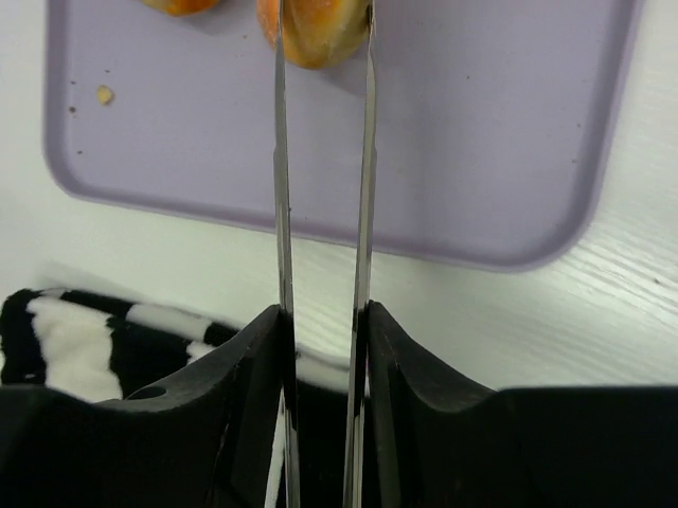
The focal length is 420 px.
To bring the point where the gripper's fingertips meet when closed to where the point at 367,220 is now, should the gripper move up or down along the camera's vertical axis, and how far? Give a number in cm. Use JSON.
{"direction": "up", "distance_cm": 3.7}

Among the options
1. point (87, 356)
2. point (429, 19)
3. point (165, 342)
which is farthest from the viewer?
point (87, 356)

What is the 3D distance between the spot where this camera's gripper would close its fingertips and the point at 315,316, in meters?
0.071

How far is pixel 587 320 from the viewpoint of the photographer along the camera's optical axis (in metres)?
0.176

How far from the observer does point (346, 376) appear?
20.9cm

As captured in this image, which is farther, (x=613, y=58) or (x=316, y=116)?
(x=316, y=116)

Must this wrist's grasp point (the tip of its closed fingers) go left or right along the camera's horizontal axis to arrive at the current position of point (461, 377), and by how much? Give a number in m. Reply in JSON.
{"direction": "right", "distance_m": 0.029}

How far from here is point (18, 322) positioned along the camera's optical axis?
0.254 metres

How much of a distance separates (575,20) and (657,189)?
0.074 meters

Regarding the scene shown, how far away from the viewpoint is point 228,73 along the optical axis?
0.717 ft

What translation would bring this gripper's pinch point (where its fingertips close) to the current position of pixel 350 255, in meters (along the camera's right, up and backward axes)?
(0.010, 0.020, -0.059)

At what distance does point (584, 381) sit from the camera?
178 millimetres

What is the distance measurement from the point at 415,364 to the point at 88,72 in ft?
0.894

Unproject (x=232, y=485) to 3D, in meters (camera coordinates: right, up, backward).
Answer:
(-0.021, -0.044, -0.081)

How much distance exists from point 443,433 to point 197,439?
3.7cm

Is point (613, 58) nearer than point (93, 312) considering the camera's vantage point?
Yes

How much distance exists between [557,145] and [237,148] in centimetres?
15.3

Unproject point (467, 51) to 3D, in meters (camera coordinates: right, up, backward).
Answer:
(0.054, 0.089, -0.179)

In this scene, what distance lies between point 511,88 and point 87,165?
247mm

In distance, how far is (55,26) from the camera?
0.253m

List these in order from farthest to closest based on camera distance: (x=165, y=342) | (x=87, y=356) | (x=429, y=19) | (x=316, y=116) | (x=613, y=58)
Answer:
(x=87, y=356) > (x=165, y=342) > (x=316, y=116) > (x=429, y=19) > (x=613, y=58)

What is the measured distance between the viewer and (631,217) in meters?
0.166

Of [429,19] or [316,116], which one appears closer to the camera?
[429,19]

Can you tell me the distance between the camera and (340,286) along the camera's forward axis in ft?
0.696

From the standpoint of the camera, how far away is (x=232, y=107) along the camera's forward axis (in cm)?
22.0

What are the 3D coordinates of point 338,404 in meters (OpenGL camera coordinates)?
(-0.001, -0.071, -0.201)

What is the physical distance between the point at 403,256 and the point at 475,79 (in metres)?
0.084
